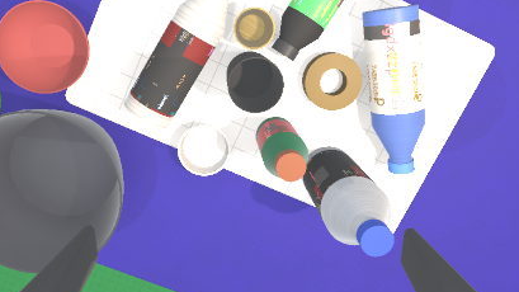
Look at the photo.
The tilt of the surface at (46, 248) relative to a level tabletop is 78°.
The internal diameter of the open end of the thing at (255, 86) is 2 inches.
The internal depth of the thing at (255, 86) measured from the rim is 3 inches.
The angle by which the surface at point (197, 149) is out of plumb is 90°.
